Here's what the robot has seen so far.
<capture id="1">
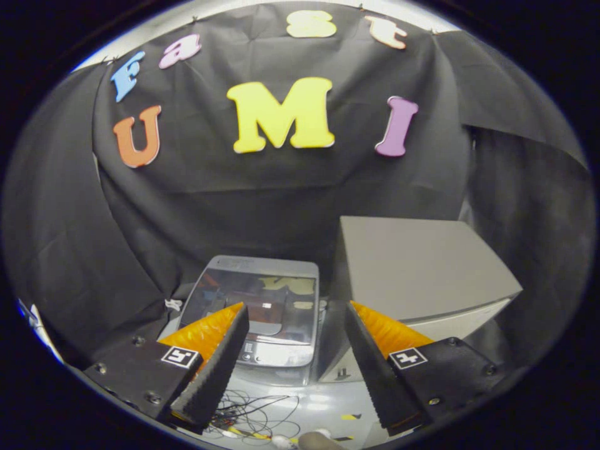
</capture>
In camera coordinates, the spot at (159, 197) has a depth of 30.8 inches.
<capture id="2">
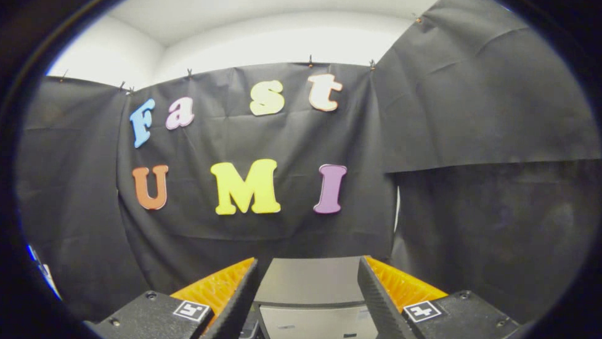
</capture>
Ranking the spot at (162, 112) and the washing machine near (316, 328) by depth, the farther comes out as the spot at (162, 112).
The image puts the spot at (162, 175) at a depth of 39.5 inches.
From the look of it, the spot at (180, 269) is 38.6 inches from the camera.
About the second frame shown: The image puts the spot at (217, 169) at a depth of 39.1 inches.
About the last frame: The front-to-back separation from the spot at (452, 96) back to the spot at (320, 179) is 22.2 inches.
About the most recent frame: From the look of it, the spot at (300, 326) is 15.1 inches from the camera.
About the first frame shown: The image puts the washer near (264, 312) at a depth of 17.8 inches.
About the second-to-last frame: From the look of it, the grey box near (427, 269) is 10.8 inches from the camera.
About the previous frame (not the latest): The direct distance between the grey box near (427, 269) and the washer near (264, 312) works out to 15.2 inches.
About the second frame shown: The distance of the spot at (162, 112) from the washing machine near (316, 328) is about 58.8 inches.
